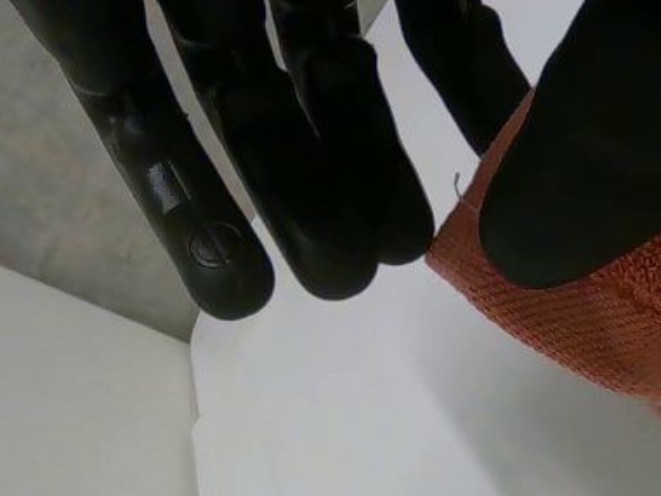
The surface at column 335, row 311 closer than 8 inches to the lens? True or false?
false

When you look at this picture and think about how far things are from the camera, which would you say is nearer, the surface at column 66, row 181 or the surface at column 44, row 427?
surface at column 44, row 427

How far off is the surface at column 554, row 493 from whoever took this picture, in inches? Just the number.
7.7

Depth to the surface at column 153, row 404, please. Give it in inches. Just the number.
20.6

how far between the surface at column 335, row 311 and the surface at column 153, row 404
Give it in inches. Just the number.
8.1

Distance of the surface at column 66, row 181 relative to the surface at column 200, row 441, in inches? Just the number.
10.1

